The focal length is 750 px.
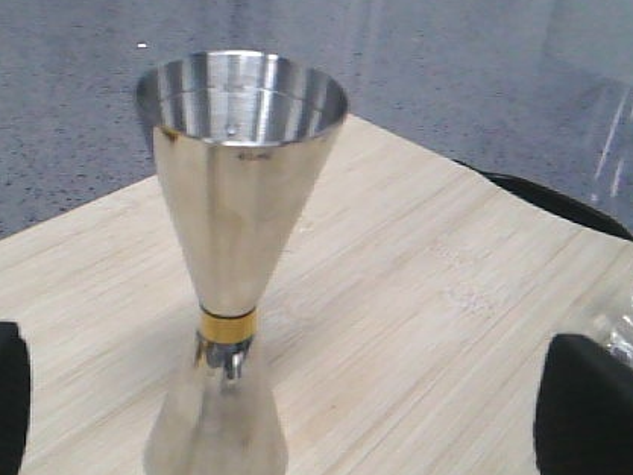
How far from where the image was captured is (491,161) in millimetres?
426

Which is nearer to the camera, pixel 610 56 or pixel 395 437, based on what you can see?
pixel 395 437

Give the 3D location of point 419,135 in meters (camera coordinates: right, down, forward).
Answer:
(0.062, -0.061, 0.444)

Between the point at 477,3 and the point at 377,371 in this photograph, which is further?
the point at 477,3

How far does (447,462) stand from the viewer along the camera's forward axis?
0.764ft

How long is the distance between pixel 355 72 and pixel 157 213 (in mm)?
241

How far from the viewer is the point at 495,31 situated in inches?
23.94

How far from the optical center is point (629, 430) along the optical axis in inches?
3.74

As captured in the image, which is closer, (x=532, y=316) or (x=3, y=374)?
(x=3, y=374)

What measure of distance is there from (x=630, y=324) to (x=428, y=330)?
0.07 meters

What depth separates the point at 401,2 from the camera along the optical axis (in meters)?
0.65

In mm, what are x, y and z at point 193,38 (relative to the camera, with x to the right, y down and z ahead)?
(-89, -144, 530)

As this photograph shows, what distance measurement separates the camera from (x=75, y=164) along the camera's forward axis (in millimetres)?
376

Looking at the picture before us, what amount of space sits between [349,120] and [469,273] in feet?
0.44

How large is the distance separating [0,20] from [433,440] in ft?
1.44

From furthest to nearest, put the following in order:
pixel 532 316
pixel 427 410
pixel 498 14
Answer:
pixel 498 14, pixel 532 316, pixel 427 410

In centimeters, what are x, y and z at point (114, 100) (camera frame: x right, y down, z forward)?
(-12.0, -8.1, 43.7)

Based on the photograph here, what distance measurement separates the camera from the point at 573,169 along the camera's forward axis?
430 mm

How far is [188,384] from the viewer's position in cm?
20.2

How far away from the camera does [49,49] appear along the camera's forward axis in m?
0.49

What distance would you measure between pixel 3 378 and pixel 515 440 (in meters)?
0.18

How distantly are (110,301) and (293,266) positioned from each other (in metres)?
0.07

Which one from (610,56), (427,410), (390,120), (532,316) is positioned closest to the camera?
(427,410)
